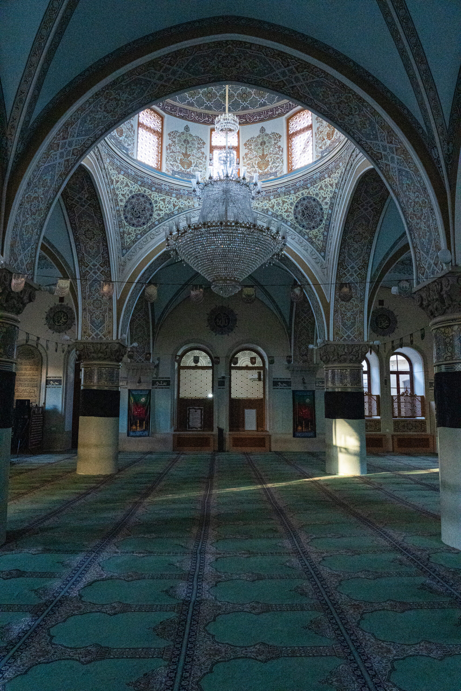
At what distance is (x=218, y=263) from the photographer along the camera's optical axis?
6188mm

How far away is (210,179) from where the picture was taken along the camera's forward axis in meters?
6.63

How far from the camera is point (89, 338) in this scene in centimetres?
877

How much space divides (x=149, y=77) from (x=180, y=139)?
500cm

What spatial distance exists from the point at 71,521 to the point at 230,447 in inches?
341

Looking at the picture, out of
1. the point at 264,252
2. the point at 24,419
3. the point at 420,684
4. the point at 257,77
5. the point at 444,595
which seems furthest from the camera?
the point at 24,419

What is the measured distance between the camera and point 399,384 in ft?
44.0

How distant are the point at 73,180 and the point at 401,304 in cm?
957

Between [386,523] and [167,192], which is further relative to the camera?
[167,192]

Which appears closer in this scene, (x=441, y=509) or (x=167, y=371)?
(x=441, y=509)

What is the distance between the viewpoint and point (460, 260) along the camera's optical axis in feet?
14.0

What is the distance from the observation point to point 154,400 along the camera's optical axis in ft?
43.9

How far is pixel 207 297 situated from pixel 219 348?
61.4 inches

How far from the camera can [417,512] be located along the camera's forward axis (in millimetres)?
5363

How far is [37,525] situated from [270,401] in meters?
9.38

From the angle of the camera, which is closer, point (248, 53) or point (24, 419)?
point (248, 53)

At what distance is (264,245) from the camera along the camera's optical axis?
20.5 feet

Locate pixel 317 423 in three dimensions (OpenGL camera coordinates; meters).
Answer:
(2.51, -2.26, -13.52)

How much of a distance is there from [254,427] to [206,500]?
778 cm

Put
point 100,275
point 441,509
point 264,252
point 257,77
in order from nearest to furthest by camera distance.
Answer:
point 441,509
point 257,77
point 264,252
point 100,275

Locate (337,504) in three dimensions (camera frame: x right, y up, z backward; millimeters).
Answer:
(1333, -1971, -5781)

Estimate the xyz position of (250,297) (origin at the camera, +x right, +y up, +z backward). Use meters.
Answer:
(0.38, 0.91, -8.80)

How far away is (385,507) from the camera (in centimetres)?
560
